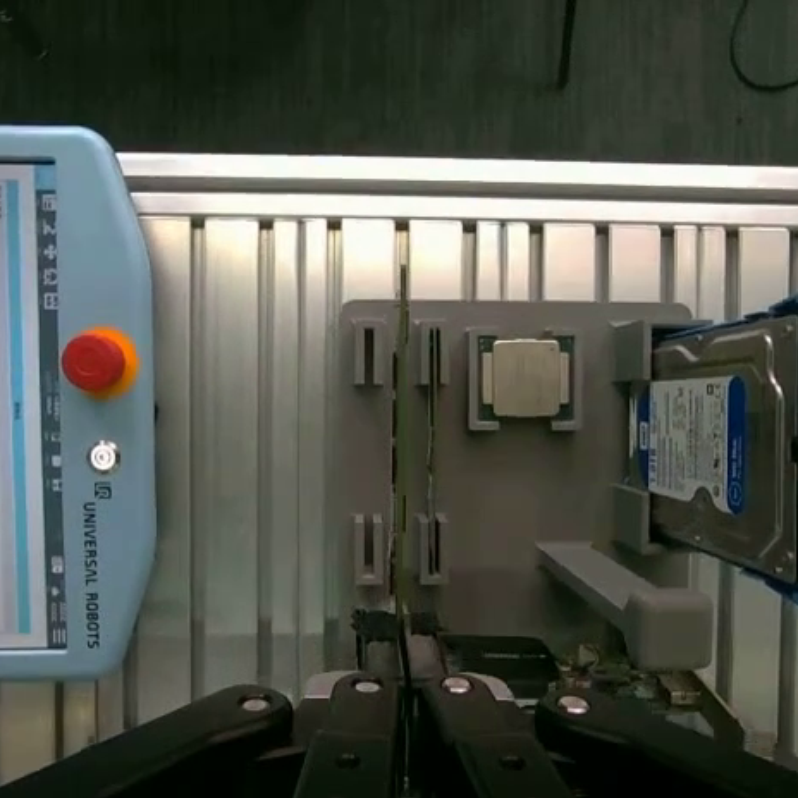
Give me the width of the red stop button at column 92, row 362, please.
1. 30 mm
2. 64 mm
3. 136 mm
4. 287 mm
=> 1
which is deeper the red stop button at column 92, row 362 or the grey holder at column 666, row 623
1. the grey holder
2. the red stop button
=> 2
